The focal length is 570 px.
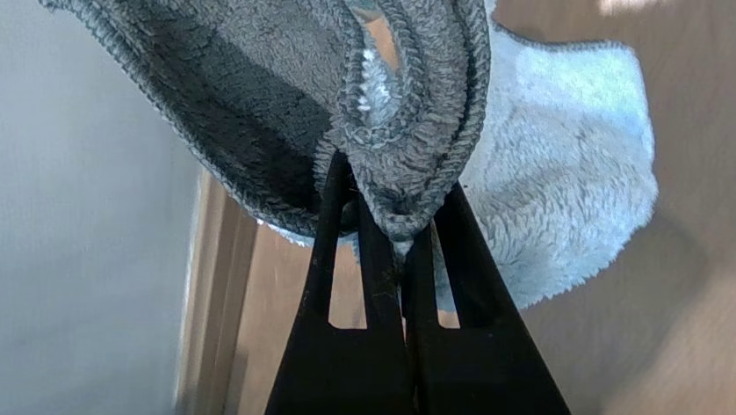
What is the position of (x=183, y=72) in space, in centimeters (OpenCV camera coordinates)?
(-4.7, -3.4, 14.2)

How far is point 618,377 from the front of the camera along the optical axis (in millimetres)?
444

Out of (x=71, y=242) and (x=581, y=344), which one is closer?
(x=71, y=242)

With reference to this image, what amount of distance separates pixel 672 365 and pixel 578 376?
0.219 ft

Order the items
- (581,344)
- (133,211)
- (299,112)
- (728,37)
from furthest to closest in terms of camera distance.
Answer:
(581,344)
(133,211)
(728,37)
(299,112)

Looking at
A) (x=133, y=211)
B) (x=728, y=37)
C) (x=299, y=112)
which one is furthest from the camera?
(x=133, y=211)

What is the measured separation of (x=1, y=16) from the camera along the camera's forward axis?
227mm

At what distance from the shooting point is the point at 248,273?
0.557 meters

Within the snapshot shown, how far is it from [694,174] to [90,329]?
411 millimetres

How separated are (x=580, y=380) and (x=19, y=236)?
0.403 metres

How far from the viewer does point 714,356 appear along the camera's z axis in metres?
0.407

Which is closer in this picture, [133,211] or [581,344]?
[133,211]

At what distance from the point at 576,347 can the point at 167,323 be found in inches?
13.18

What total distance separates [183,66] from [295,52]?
2.9cm

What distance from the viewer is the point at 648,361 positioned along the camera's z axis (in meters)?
0.428

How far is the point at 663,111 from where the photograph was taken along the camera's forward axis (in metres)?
0.356

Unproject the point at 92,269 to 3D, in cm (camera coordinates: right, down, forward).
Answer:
(-18.0, 4.0, 36.7)

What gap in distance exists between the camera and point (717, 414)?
424mm

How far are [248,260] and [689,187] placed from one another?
0.365 metres

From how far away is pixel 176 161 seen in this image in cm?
39.7

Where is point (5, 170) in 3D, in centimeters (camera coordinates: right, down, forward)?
(-17.4, -1.8, 26.6)

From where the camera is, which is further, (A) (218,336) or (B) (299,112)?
(A) (218,336)

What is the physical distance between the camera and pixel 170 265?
0.453 metres
